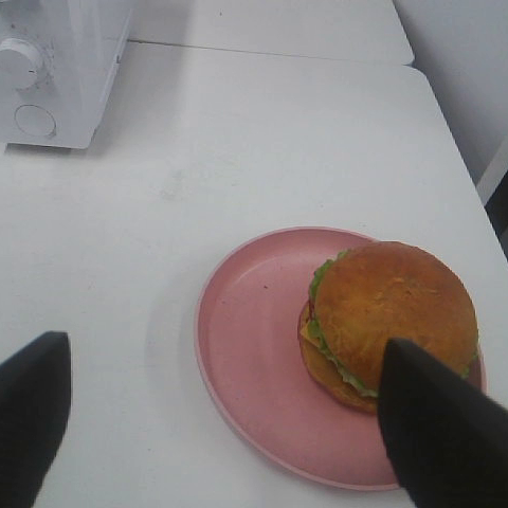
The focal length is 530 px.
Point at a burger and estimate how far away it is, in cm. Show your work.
Location: (381, 291)
Endpoints: (302, 354), (465, 289)
Size in the image = √((465 - 302)² + (354 - 289)²) = 175 px
Real size ≈ 11.2 cm
Depth = focal length × real size / size in the image = 530 × 11.2 / 175 = 33.9 cm
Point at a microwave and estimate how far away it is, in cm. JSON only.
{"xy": [28, 66], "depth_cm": 43.2}
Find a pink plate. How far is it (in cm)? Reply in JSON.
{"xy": [260, 386], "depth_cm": 36.7}
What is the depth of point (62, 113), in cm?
48.5
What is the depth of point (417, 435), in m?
0.105
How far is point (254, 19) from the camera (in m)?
0.759
